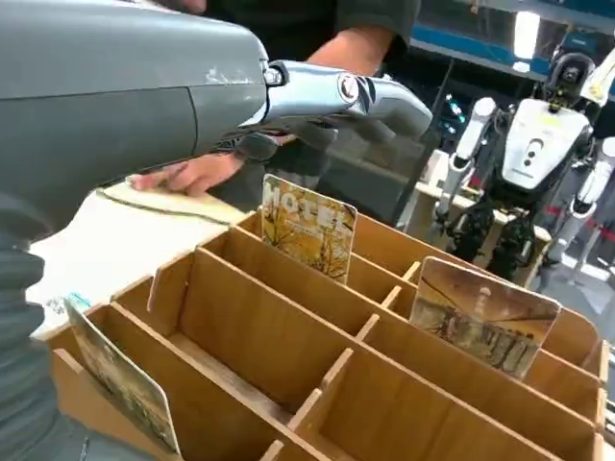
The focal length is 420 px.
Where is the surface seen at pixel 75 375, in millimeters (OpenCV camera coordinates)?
(-83, 52, 150)

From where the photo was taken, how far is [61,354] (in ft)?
0.508

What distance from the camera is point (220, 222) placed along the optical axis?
58.2 cm

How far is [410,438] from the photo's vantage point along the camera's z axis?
0.166m

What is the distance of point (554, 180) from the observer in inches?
75.29

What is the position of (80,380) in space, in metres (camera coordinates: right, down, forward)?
(-0.081, 0.054, 0.150)

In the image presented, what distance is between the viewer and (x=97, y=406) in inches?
5.80

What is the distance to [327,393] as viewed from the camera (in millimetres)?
163

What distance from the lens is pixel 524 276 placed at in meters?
2.060

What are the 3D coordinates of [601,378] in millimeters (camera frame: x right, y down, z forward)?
(125, 63, 171)

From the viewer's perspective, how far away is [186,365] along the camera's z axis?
158 mm

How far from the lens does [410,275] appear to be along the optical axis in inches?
8.55
